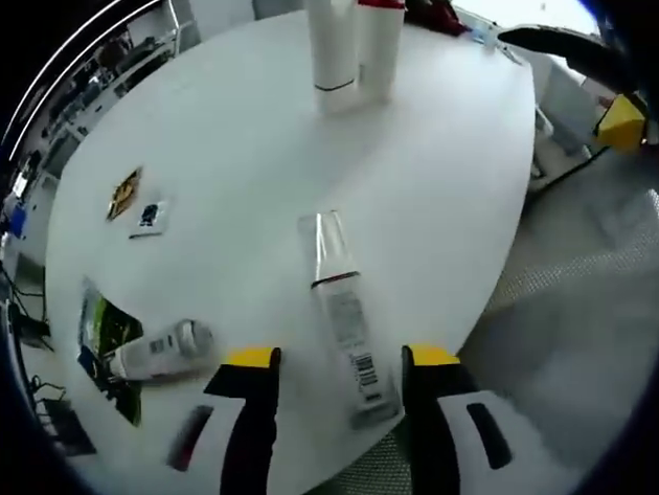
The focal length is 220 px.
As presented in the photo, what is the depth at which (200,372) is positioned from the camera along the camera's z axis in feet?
0.397

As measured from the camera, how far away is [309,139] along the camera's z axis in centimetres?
19.2

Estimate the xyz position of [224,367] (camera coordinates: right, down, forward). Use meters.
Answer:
(-0.048, 0.055, 0.082)

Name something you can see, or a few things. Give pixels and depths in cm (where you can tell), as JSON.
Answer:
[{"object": "small gold-and-dark sachet", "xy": [125, 193]}, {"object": "small white sachet", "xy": [149, 217], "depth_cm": 17.1}, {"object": "red collar", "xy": [382, 2]}, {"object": "upright white tube", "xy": [332, 48]}, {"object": "dark green packet", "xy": [105, 336]}]

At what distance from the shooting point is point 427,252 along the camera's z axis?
14.7 cm

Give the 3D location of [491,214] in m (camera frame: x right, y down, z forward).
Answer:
(0.142, -0.030, 0.157)

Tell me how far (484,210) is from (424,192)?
6.1 cm

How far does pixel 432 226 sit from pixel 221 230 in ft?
0.535

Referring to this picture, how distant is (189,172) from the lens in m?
0.188

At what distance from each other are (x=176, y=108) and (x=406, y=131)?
36.9cm

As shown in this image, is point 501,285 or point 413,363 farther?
point 501,285

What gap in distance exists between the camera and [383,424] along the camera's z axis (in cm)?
10.6

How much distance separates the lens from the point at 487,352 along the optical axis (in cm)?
11.7

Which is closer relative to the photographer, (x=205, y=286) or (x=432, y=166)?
(x=205, y=286)

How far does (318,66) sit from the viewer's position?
0.502 feet

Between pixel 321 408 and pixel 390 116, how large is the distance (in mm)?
269

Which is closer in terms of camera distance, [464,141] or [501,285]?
[501,285]

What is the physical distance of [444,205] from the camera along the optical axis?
0.160 meters
